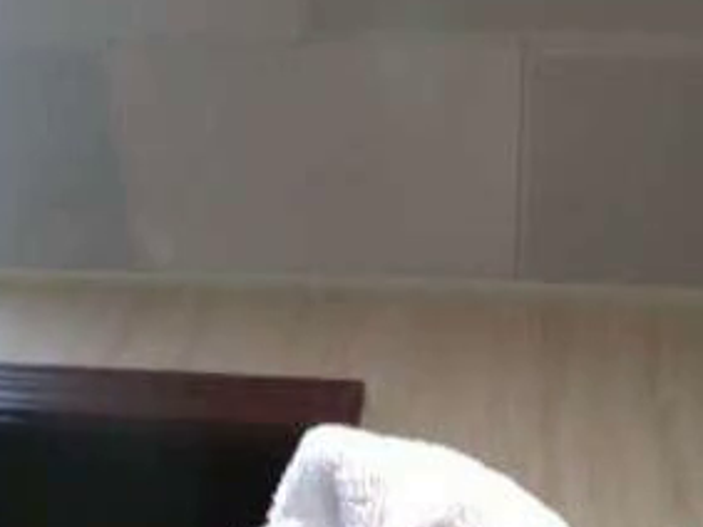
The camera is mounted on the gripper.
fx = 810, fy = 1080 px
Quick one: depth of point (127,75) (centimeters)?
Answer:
Approximately 127.5 cm.
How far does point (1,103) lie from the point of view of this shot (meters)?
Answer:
Looks like 1.332 m.
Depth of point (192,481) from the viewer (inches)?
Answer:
Estimated at 43.1 in.
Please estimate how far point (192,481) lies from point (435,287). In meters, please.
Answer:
~0.451 m
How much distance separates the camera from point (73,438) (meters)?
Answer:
Somewhere near 1.120 m.
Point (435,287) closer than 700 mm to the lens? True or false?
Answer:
false
